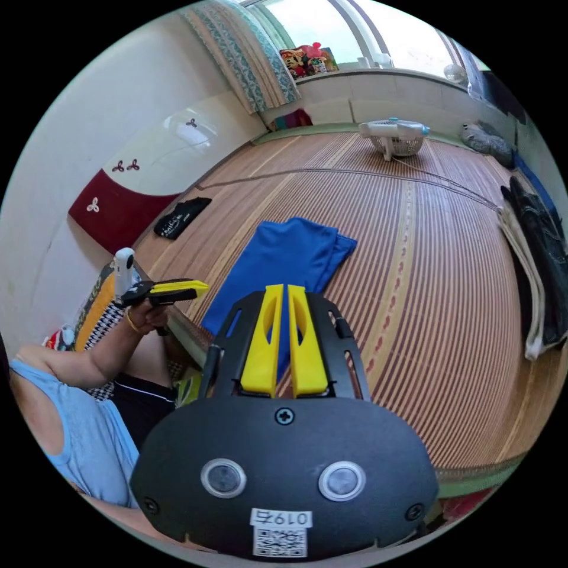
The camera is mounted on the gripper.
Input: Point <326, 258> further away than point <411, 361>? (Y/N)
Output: Y
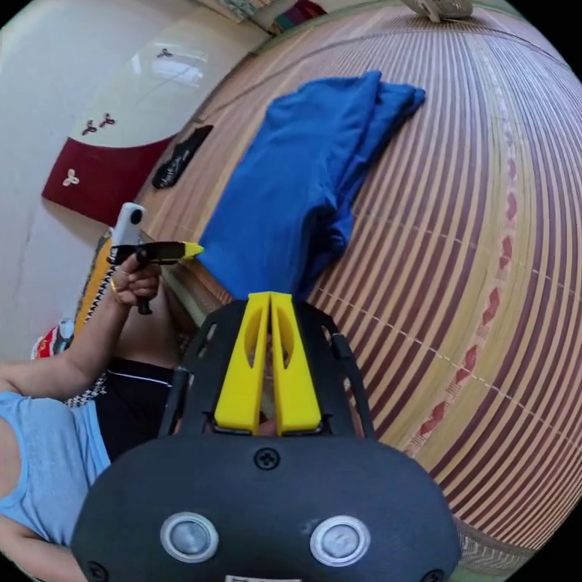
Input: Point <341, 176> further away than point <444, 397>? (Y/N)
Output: Y
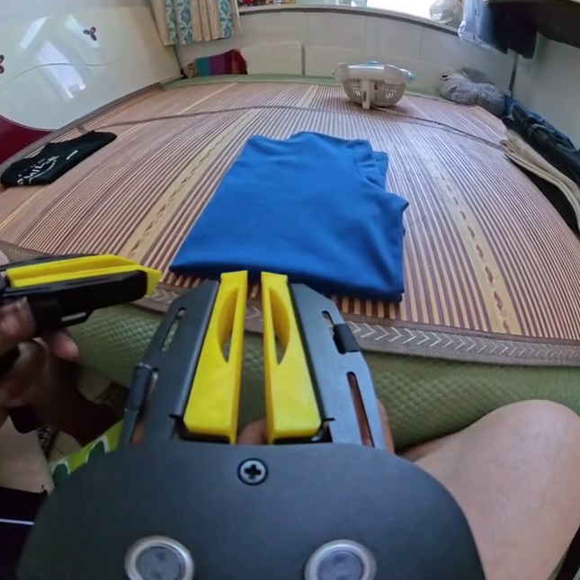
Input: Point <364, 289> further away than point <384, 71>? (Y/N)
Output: N
